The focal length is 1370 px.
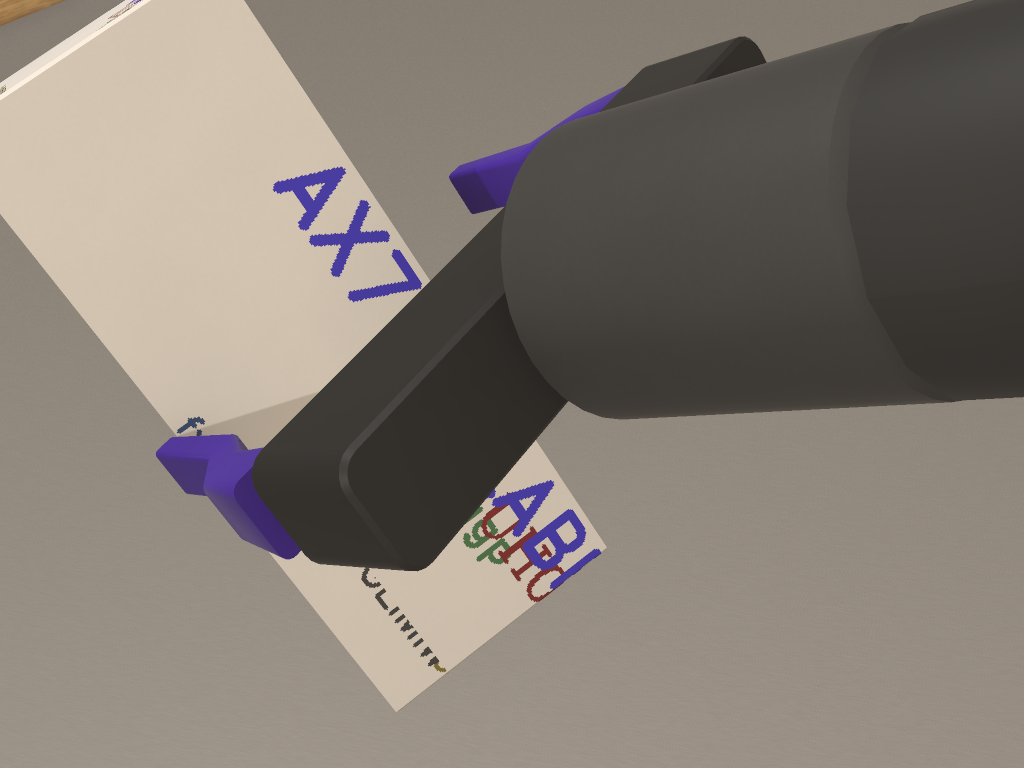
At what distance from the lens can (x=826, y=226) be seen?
0.188 m

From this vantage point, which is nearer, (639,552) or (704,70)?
(704,70)

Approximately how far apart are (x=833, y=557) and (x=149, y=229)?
139.7cm

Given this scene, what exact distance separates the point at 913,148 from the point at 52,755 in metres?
1.375

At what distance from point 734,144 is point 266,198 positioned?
0.414 ft

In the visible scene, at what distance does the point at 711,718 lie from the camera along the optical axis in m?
1.408

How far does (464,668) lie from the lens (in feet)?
4.810

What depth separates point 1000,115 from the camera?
169 mm

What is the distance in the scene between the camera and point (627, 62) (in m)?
2.674

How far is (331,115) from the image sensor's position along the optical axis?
2.513 m

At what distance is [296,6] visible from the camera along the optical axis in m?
2.926

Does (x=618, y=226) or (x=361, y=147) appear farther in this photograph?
(x=361, y=147)

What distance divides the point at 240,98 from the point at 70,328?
1.795m

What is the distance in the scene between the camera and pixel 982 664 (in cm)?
145.8

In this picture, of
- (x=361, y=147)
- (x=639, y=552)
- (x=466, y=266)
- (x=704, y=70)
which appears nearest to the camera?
(x=466, y=266)

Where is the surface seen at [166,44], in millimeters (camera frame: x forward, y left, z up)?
(280, 71, 70)

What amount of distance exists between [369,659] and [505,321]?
119 millimetres

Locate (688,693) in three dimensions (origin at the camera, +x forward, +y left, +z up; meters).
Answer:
(1.434, -0.185, -0.325)

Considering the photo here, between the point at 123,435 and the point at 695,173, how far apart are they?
1.673 metres

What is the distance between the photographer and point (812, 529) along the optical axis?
162.6 cm

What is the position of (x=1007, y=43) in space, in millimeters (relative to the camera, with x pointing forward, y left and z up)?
(173, -63, 43)

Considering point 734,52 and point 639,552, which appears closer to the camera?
point 734,52

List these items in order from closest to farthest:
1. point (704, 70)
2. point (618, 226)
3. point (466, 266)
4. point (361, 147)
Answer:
point (618, 226) → point (466, 266) → point (704, 70) → point (361, 147)
